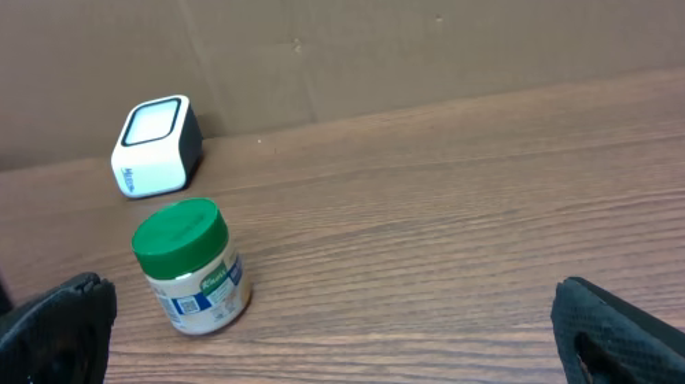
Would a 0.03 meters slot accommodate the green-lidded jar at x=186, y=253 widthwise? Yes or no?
No
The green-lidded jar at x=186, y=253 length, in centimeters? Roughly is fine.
The true length of the green-lidded jar at x=186, y=253, not its pixel size, is 10 centimeters.
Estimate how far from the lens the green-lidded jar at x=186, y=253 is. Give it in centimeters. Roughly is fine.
The estimated depth of the green-lidded jar at x=186, y=253 from the camera is 30 centimeters.
